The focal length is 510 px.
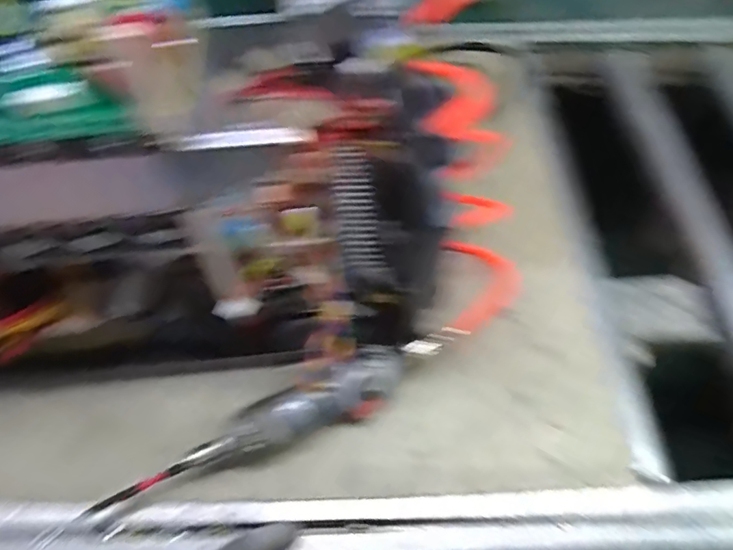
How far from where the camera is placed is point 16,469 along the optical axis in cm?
41.9

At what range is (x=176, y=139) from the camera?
0.29 m

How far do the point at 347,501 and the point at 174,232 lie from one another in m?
0.24

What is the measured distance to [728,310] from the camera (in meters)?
0.54

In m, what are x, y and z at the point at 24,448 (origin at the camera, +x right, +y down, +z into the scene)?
(-0.285, 0.145, 0.424)

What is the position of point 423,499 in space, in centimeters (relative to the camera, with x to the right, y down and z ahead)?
(4.5, 17.8, 40.4)

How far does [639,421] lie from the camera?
0.45m

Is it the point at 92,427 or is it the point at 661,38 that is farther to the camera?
the point at 661,38

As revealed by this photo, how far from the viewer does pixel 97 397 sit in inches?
17.52

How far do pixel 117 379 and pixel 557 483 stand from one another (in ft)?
1.25

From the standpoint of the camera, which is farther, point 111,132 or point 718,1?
point 718,1

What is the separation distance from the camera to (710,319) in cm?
55.6

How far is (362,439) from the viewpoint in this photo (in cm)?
42.6

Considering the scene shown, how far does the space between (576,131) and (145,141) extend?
64.1cm

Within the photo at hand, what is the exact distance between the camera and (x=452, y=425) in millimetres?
432

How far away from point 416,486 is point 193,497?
17.7cm

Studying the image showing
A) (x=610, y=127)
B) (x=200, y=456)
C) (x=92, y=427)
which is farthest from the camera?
(x=610, y=127)

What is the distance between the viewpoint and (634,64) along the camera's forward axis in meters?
0.71

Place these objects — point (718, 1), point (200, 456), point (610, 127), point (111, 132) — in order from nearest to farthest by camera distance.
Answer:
point (111, 132) → point (200, 456) → point (610, 127) → point (718, 1)

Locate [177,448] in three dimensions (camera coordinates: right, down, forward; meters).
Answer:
(-0.157, 0.144, 0.422)

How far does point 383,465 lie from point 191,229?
0.24m

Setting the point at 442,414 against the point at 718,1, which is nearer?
the point at 442,414

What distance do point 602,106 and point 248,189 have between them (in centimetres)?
57.0
